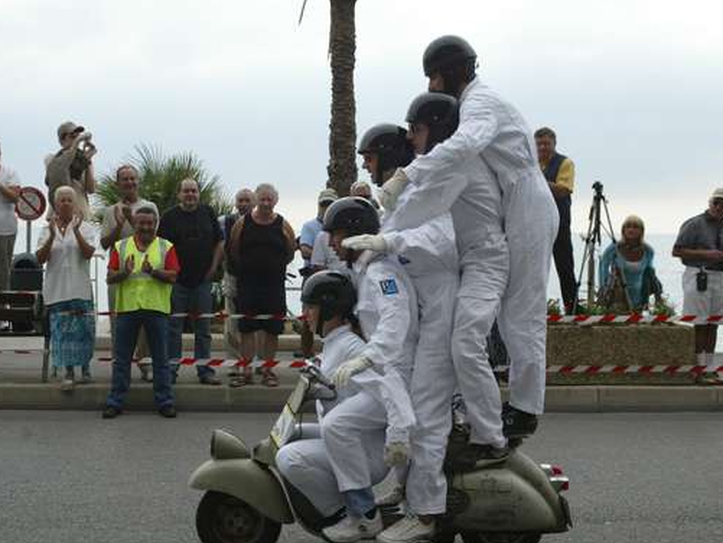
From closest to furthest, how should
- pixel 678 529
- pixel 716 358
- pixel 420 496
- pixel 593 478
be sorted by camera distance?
1. pixel 420 496
2. pixel 678 529
3. pixel 593 478
4. pixel 716 358

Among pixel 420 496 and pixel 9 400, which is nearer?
pixel 420 496

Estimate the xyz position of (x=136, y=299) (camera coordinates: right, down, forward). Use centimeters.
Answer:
(-177, 22, 1171)

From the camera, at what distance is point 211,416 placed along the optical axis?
12.1 meters

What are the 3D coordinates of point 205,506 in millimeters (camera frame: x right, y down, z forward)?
(-672, 1011, 6408)

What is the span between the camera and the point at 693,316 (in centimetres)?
1374

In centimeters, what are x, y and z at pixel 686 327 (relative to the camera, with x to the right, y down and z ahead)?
(292, 50, 1343)

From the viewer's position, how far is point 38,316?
13.1m

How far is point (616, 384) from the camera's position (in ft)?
43.7

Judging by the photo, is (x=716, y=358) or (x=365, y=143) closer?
(x=365, y=143)

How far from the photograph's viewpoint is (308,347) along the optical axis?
12.6m

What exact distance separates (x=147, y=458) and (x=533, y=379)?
3.85m

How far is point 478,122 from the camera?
6334 millimetres

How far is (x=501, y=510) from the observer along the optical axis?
6.14 metres

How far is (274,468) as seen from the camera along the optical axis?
635cm

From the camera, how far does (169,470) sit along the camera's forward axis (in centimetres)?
900

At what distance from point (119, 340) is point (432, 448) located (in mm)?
6145

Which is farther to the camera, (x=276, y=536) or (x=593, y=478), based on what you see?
(x=593, y=478)

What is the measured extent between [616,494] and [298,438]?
249 centimetres

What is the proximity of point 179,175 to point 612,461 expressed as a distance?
14.3 meters

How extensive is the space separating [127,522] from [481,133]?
265cm

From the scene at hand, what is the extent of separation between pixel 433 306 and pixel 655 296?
8393 mm

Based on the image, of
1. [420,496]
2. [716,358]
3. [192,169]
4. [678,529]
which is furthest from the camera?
[192,169]
